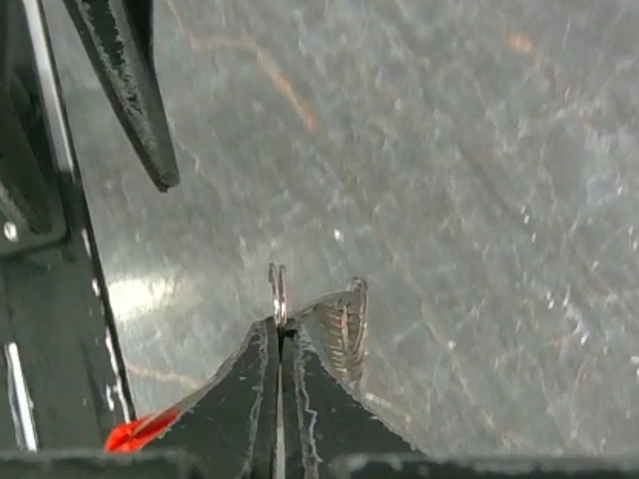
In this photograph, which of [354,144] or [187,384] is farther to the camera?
[354,144]

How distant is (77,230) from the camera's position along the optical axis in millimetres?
446

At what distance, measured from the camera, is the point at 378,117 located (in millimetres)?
480

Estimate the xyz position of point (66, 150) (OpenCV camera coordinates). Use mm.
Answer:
(-177, -63, 460)

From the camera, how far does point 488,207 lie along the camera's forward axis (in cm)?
46.9

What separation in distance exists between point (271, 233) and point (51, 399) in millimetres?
180

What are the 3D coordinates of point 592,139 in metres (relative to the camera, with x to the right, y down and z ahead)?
(0.195, -0.071, 0.486)

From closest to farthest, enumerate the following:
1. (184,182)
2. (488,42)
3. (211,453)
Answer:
1. (211,453)
2. (184,182)
3. (488,42)

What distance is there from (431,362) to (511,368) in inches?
2.10

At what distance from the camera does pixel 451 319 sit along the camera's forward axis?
44.9cm

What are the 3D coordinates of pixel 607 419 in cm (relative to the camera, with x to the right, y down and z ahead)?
(18.8, 11.8, 44.0)

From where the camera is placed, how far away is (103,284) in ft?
1.449

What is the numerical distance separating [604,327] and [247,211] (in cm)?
25.4

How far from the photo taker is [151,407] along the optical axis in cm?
42.3

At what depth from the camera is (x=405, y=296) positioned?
0.451 m

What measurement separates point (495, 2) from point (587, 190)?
0.514ft

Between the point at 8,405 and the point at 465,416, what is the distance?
29.5cm

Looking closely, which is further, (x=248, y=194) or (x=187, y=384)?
(x=248, y=194)

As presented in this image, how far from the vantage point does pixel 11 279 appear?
1.416 ft

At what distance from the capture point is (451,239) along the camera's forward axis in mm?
462

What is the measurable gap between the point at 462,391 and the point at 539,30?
272 millimetres

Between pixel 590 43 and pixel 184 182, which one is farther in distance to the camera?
pixel 590 43

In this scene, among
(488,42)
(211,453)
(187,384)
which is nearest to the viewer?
(211,453)
